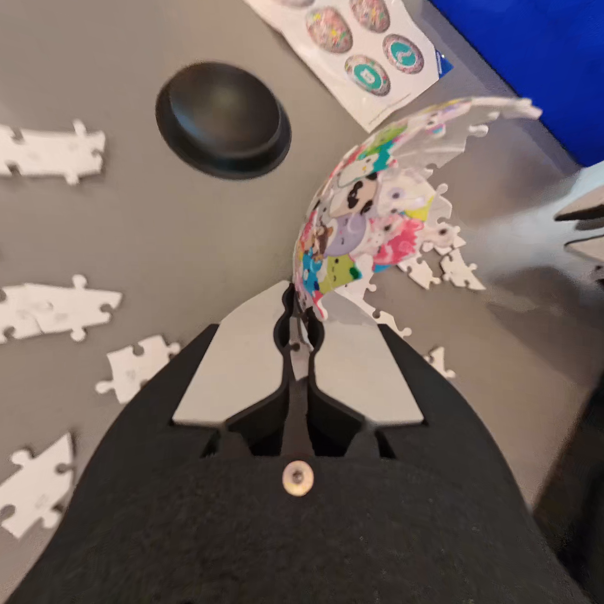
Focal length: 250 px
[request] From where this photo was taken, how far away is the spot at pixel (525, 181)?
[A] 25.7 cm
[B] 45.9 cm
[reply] A
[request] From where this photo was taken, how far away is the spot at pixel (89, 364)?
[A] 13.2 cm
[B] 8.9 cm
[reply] A
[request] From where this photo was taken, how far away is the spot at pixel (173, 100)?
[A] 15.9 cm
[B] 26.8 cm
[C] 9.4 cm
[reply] A
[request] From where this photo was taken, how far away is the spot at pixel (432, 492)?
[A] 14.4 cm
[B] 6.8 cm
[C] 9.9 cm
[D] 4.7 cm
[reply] D
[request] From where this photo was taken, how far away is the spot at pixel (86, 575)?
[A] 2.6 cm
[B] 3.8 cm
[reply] B
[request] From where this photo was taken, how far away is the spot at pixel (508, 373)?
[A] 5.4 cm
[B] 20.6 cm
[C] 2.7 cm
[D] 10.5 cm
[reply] B
